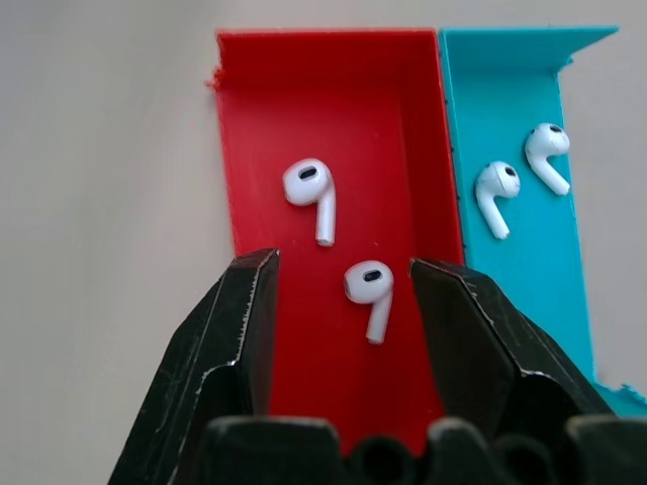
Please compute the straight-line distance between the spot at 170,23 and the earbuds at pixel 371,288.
Close to 0.119 metres.
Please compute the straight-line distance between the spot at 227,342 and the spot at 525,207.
Close to 0.146 metres.
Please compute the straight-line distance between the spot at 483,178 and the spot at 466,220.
Close to 0.033 metres.
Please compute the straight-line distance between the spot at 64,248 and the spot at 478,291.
Close to 0.128 metres.
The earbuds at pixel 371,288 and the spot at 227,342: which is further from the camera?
The earbuds at pixel 371,288.
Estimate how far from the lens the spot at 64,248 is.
About 0.132 metres.
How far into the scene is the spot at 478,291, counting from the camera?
It's roughly 0.074 metres from the lens.
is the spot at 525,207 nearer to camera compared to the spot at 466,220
No.
